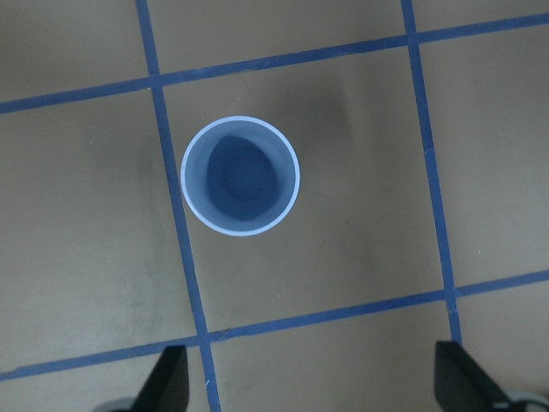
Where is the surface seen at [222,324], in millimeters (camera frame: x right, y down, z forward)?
(-48, 110, 377)

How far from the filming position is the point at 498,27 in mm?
366

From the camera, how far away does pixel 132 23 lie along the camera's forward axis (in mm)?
357

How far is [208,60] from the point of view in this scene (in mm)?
362

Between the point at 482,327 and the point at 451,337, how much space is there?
0.032 metres

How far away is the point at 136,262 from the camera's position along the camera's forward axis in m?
0.371

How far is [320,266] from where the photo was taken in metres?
0.376

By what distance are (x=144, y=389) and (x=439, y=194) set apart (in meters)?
0.327

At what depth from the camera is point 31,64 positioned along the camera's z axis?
35.7 cm

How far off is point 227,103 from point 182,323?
0.205 meters

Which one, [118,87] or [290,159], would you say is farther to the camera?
[118,87]

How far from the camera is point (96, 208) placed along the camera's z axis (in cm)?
36.6

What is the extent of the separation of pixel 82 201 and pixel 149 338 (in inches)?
5.46

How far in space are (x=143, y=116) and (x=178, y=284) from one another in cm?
15.4

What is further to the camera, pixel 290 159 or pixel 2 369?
pixel 2 369

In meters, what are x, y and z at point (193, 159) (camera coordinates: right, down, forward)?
(-0.056, -0.032, 0.284)

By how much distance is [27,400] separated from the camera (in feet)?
1.232

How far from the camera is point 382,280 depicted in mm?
379

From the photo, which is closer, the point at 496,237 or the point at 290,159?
the point at 290,159

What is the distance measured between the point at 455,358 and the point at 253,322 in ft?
0.876

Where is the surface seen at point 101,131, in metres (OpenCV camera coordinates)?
(-0.154, -0.066, 0.362)
